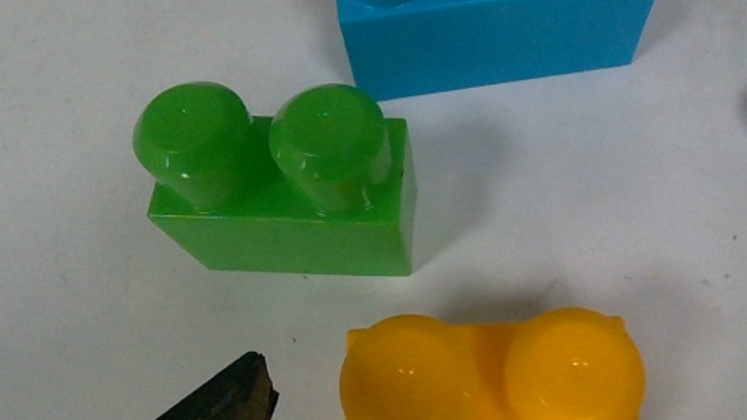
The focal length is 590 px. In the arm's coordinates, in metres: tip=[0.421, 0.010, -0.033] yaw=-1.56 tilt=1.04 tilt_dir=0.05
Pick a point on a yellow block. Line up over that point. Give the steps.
Yellow block: pixel (491, 394)
Going straight down, the gripper lands at: (509, 391)
Offset right in the image ≈ -0.004 m
Offset up in the image ≈ 0.004 m
Image right, in the arm's axes = (cos(yaw), sin(yaw)) = (cos(-1.56), sin(-1.56)) = (0.011, -1.000)
Image up, in the arm's axes = (-sin(yaw), cos(yaw)) = (1.000, 0.011)
Move = offset right · image right + offset up · image up = -0.004 · (0.011, -1.000) + 0.004 · (1.000, 0.011) = (0.004, 0.004) m
Goal = tip + move = (0.421, 0.010) + (0.004, 0.004) = (0.425, 0.014) m
Distance to move = √(0.004² + 0.004²) = 0.006 m
Already lined up (within 0.02 m)? 0.006 < 0.02, so yes
